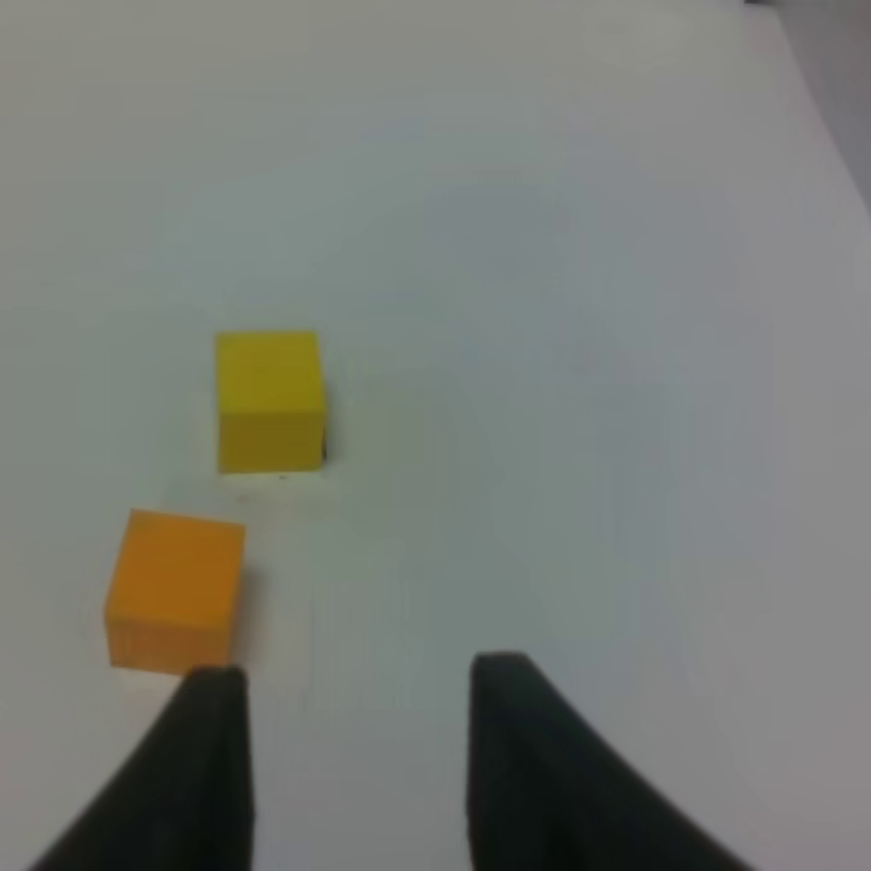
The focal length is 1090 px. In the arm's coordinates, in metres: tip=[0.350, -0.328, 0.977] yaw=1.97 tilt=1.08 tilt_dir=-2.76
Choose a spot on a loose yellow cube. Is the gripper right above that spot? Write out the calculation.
Loose yellow cube: at (269, 400)
Going straight down, the gripper lands: below the picture
Error right in the picture ≈ -0.012 m
Error up in the picture ≈ 0.214 m
Picture right, in the arm's axes = (cos(yaw), sin(yaw)) = (cos(1.97), sin(1.97)) = (-0.389, 0.921)
Picture up, in the arm's axes = (-sin(yaw), cos(yaw)) = (-0.921, -0.389)
Move = error right × picture right + error up × picture up = -0.012 × (-0.389, 0.921) + 0.214 × (-0.921, -0.389) = (-0.192, -0.094) m
New position = tip + move = (0.350, -0.328) + (-0.192, -0.094) = (0.158, -0.422) m
Length of the move = √((-0.192)² + (-0.094)²) = 0.214 m
Lined up (within 0.02 m)? 0.214 ≥ 0.02, so no
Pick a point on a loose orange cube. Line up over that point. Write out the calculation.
Loose orange cube: at (175, 590)
Going straight down, the gripper lands: below the picture
Error right in the picture ≈ -0.041 m
Error up in the picture ≈ 0.136 m
Picture right, in the arm's axes = (cos(yaw), sin(yaw)) = (cos(1.97), sin(1.97)) = (-0.389, 0.921)
Picture up, in the arm's axes = (-sin(yaw), cos(yaw)) = (-0.921, -0.389)
Move = error right × picture right + error up × picture up = -0.041 × (-0.389, 0.921) + 0.136 × (-0.921, -0.389) = (-0.109, -0.091) m
New position = tip + move = (0.350, -0.328) + (-0.109, -0.091) = (0.241, -0.419) m
Length of the move = √((-0.109)² + (-0.091)²) = 0.142 m
Lined up before moving (within 0.02 m)? 0.142 ≥ 0.02, so no
